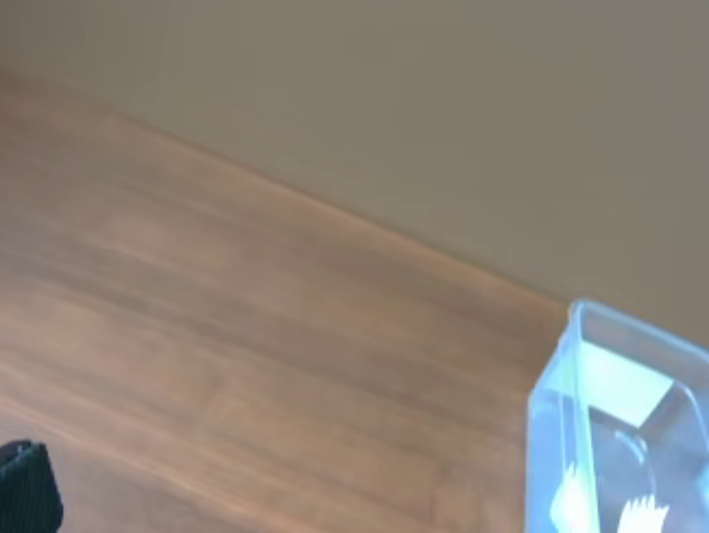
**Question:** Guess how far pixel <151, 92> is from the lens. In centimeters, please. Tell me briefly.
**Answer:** In this image, the depth of pixel <151, 92> is roughly 72.6 cm.

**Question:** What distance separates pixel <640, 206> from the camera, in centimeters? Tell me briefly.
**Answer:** The range from the camera to pixel <640, 206> is 67.4 cm.

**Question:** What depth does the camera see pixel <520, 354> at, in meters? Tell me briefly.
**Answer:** Pixel <520, 354> has a depth from the camera of 0.647 m.

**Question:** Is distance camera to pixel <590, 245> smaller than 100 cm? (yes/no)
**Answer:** Yes

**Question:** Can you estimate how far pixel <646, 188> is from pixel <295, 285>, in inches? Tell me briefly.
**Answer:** Pixel <295, 285> and pixel <646, 188> sit about 13.6 in from each other.

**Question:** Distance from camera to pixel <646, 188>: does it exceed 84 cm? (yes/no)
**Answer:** No

